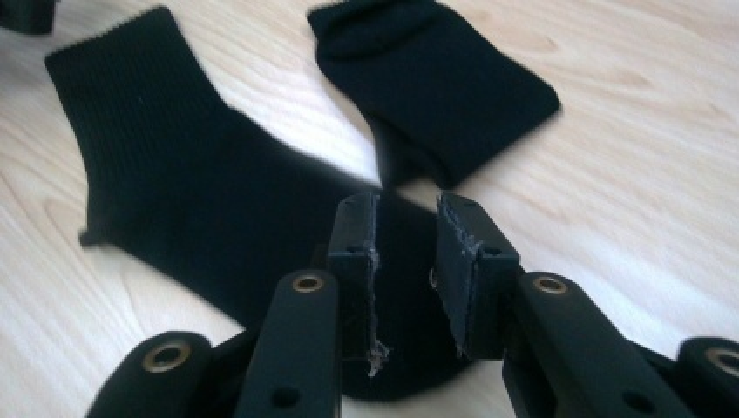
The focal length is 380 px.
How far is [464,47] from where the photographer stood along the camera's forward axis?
0.202m

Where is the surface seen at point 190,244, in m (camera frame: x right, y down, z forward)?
(-0.077, 0.016, 0.164)

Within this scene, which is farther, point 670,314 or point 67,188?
point 67,188

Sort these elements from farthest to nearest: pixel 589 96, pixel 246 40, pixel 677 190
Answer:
pixel 246 40
pixel 589 96
pixel 677 190

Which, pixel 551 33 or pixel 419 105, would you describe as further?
pixel 551 33

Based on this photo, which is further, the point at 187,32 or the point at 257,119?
the point at 187,32

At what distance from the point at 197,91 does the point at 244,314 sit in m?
0.124

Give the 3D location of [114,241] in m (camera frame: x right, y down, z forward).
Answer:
(-0.113, 0.014, 0.167)

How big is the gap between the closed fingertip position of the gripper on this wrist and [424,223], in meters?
0.053

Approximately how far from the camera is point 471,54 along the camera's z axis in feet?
0.655

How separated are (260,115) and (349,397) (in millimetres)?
141

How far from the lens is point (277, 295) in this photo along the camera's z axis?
69 millimetres

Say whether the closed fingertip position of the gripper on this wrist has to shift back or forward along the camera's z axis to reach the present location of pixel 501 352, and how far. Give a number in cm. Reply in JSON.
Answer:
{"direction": "back", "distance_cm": 3.3}

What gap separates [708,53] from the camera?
199mm

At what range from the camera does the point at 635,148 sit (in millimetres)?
177

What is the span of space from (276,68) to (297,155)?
60mm

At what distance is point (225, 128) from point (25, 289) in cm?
11.1

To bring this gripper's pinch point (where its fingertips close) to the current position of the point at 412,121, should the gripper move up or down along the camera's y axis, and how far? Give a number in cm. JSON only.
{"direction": "up", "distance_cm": 4.8}

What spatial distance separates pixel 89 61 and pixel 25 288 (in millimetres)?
128

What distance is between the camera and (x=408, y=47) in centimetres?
20.1

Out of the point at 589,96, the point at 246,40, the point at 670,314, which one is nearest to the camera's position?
the point at 670,314

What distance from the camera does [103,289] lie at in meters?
0.160

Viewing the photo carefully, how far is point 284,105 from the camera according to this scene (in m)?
0.198

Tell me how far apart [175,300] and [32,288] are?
0.065 m

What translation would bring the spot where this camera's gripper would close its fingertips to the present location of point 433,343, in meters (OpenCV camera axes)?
(0.013, 0.040, 0.018)

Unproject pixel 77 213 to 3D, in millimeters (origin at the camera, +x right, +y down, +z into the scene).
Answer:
(-137, 2, 176)

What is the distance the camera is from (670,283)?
5.94 inches
